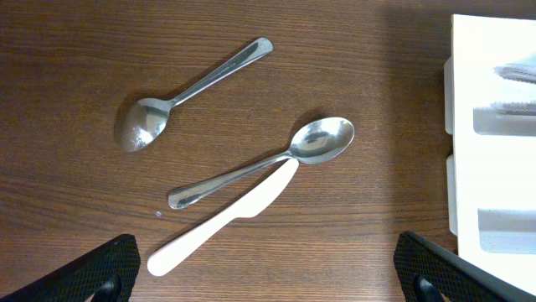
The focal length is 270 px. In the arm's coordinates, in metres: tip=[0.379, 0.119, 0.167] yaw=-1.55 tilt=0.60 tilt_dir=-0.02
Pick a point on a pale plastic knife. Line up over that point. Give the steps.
Pale plastic knife: pixel (246, 208)
Going straight down, the gripper lands at: (262, 210)
Error right in the image ≈ -0.016 m
Error up in the image ≈ 0.002 m
Image right, in the arm's axes = (cos(yaw), sin(yaw)) = (cos(-1.55), sin(-1.55)) = (0.021, -1.000)
Image up, in the arm's axes = (-sin(yaw), cos(yaw)) = (1.000, 0.021)
Move = error right · image right + error up · image up = -0.016 · (0.021, -1.000) + 0.002 · (1.000, 0.021) = (0.002, 0.016) m
Target = tip + move = (0.379, 0.119) + (0.002, 0.016) = (0.381, 0.135) m
Distance to move = √(0.002² + 0.016²) = 0.016 m
Lined up before moving (within 0.02 m)? 0.016 < 0.02, so yes
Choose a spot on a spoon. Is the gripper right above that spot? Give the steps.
Spoon: pixel (324, 137)
Going straight down, the gripper lands at: (262, 210)
Error right in the image ≈ 0.063 m
Error up in the image ≈ 0.075 m
Image right, in the arm's axes = (cos(yaw), sin(yaw)) = (cos(-1.55), sin(-1.55)) = (0.021, -1.000)
Image up, in the arm's axes = (-sin(yaw), cos(yaw)) = (1.000, 0.021)
Move = error right · image right + error up · image up = 0.063 · (0.021, -1.000) + 0.075 · (1.000, 0.021) = (0.076, -0.061) m
Target = tip + move = (0.379, 0.119) + (0.076, -0.061) = (0.455, 0.058) m
Distance to move = √(0.076² + (-0.061)²) = 0.097 m
Lined up (within 0.02 m)? 0.097 ≥ 0.02, so no
